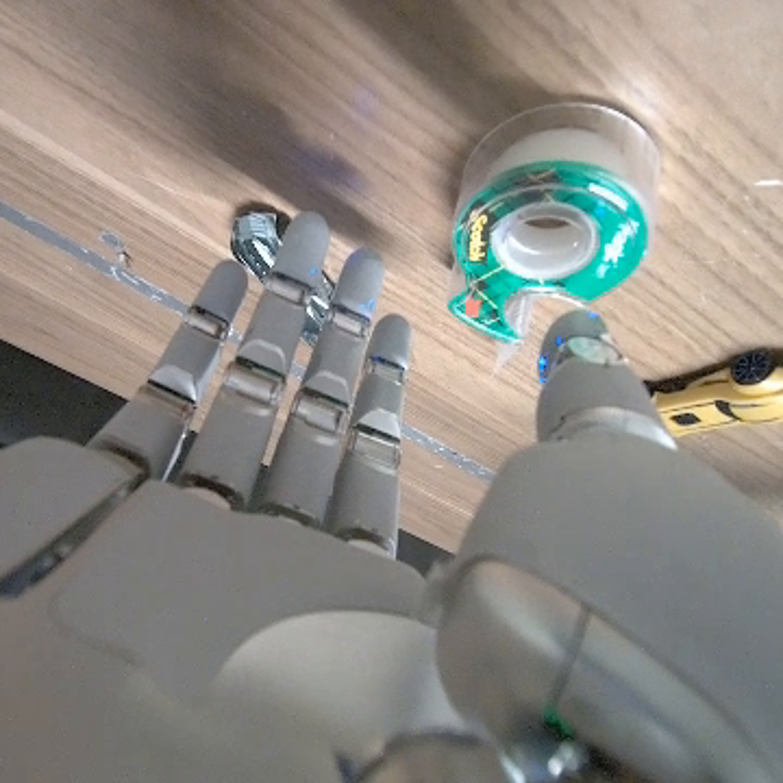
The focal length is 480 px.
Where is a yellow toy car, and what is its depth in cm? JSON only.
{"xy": [740, 390], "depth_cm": 19.2}
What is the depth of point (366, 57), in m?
0.14
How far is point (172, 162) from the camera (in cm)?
20.3
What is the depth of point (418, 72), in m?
0.14
